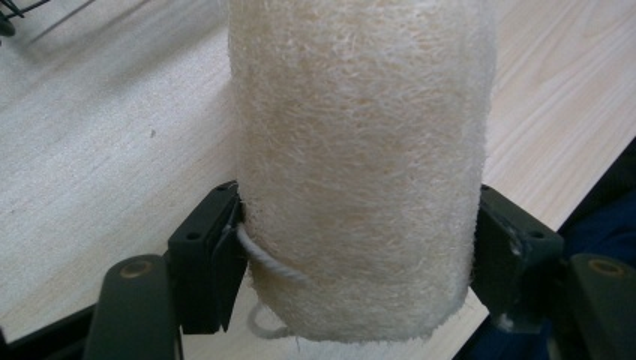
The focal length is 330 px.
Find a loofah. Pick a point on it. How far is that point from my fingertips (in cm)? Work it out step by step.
Where the fingertips would meet: pixel (345, 201), depth ≈ 11.4 cm
Loofah: pixel (360, 167), depth ≈ 6.0 cm
Ahead = object depth - fingertip depth = 6.0 - 11.4 = -5.4 cm
Right of the fingertips ≈ -0.2 cm
Down from the fingertips ≈ -1.0 cm
Straight-line distance = sqrt(ahead^2 + right^2 + down^2) = sqrt((-5.4)^2 + (-0.2)^2 + (-1.0)^2) = 5.5 cm
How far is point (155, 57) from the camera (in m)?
0.105
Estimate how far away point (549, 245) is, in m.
0.066
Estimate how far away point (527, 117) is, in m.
0.161
